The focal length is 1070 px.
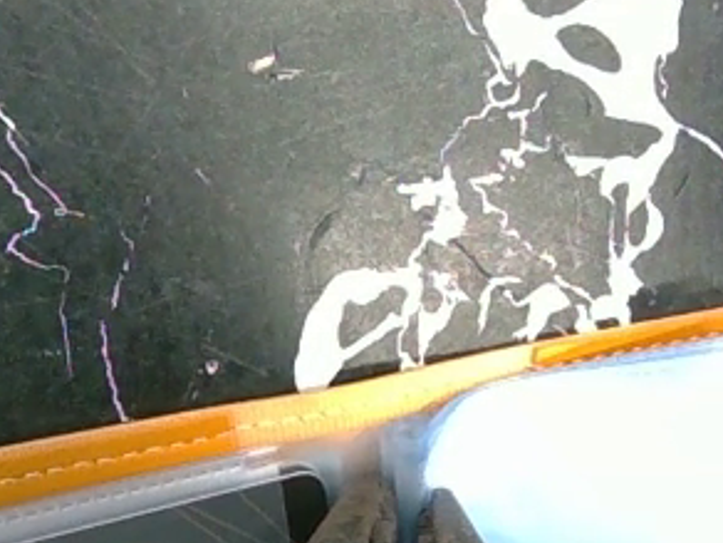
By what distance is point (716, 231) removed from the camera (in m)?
0.15

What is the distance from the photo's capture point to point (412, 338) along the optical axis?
5.74 inches

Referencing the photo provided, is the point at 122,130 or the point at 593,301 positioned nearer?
the point at 122,130

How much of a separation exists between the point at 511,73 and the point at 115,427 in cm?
6.8

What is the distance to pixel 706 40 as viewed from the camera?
14.6 centimetres

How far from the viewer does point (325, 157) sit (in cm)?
13.7

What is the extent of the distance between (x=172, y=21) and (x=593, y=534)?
0.288 feet

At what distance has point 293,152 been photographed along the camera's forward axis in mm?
136

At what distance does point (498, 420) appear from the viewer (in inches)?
5.61

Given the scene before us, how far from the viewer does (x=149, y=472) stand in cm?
13.9

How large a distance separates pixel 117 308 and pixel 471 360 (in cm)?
4.8

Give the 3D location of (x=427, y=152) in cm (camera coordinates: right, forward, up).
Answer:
(0.9, 14.0, 1.5)

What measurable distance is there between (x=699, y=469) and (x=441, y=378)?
0.131 feet

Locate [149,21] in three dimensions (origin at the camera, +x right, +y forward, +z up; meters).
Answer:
(-0.024, 0.129, 0.029)

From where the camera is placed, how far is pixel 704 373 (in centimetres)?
14.8

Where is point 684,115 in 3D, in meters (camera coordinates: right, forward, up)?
(0.045, 0.148, 0.021)

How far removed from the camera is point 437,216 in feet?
0.47

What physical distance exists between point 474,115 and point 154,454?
0.198 ft

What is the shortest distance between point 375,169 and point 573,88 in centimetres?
2.9
